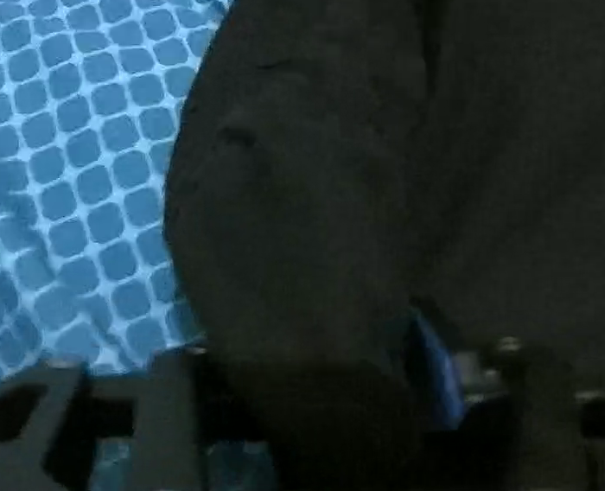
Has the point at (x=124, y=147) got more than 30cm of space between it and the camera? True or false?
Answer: False.
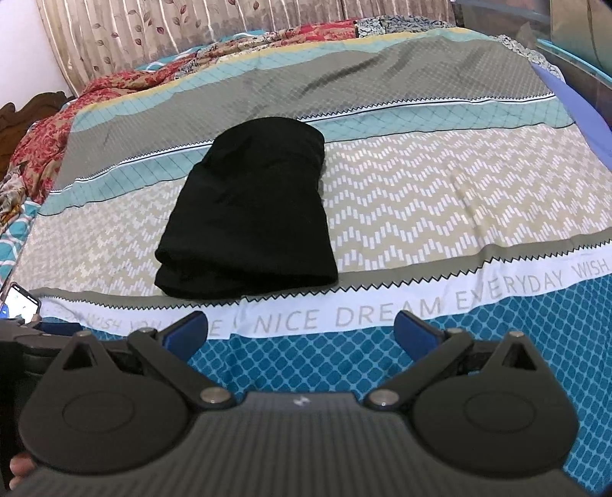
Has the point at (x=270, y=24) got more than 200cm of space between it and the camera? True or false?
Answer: False.
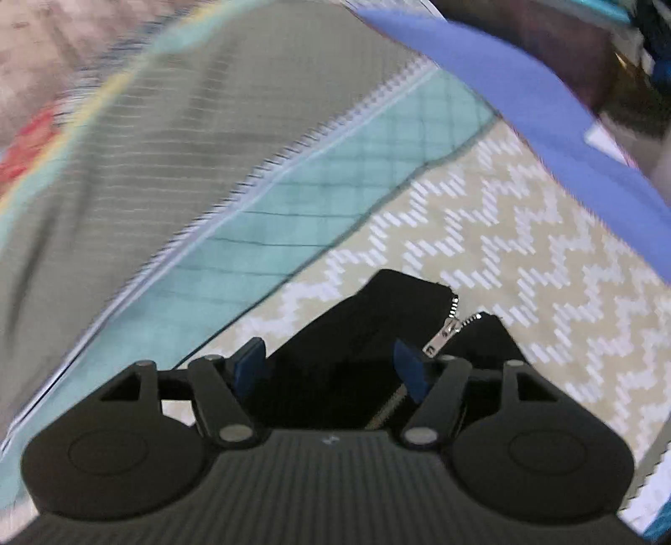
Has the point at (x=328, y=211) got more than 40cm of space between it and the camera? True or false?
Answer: False.
